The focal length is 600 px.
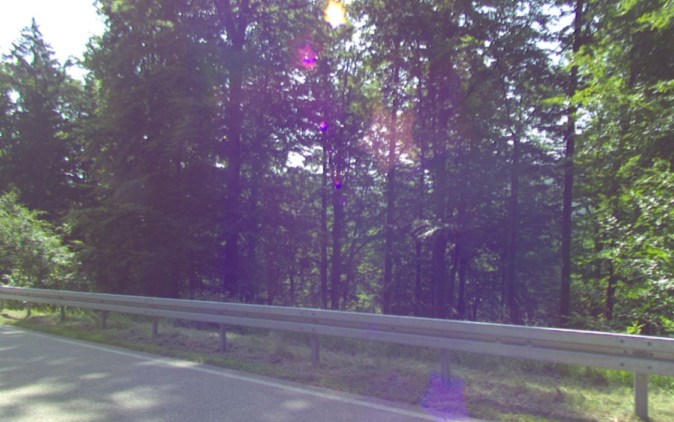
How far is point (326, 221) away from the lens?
49614 mm

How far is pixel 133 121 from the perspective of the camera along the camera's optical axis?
2934 cm

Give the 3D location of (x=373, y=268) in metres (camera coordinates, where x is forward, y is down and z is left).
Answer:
(60.15, 5.64, -3.78)

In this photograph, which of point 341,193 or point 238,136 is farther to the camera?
point 341,193

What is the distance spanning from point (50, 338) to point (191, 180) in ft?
64.9

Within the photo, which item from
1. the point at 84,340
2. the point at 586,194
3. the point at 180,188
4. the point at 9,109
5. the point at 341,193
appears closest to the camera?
the point at 84,340

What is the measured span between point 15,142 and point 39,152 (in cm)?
222

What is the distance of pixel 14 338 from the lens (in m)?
11.5

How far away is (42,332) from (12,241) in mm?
27117

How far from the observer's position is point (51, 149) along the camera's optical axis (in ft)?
204

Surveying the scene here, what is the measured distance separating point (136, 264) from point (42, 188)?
38.8 m

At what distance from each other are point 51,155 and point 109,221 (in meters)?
37.6

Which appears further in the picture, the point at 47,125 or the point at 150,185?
the point at 47,125

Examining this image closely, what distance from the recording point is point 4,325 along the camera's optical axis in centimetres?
1381

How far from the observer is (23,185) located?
58.5 metres

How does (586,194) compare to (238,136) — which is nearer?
(586,194)

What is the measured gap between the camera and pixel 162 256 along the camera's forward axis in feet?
86.3

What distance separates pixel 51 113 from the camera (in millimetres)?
63555

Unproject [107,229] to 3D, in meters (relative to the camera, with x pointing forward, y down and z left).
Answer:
(29.42, 0.89, 11.21)

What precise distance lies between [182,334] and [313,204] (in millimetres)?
42341

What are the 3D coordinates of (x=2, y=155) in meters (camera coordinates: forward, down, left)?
(60.59, -5.25, 33.35)

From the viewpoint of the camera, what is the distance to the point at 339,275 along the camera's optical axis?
147ft

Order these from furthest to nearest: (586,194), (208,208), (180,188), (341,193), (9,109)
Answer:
(9,109), (341,193), (180,188), (208,208), (586,194)
